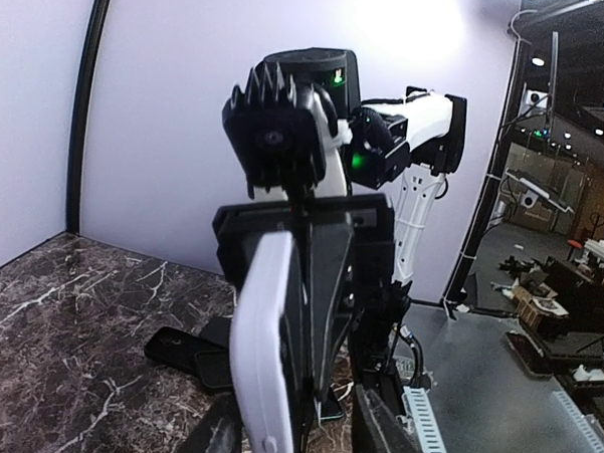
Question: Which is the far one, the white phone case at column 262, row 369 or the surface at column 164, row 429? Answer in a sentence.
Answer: Between the white phone case at column 262, row 369 and the surface at column 164, row 429, the one lying at greater depth is the surface at column 164, row 429.

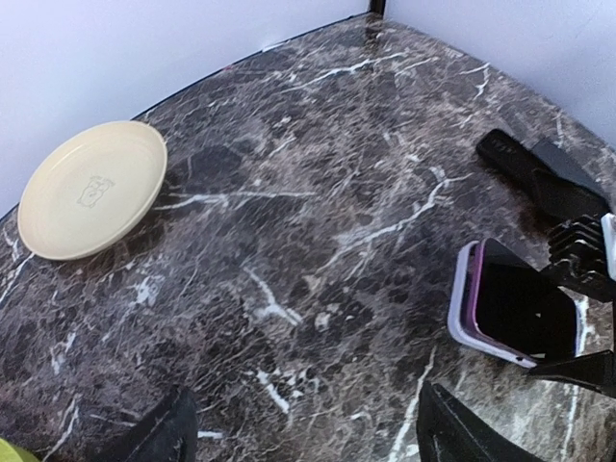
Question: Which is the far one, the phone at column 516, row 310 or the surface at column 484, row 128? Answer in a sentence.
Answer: Between the phone at column 516, row 310 and the surface at column 484, row 128, the one lying at greater depth is the surface at column 484, row 128.

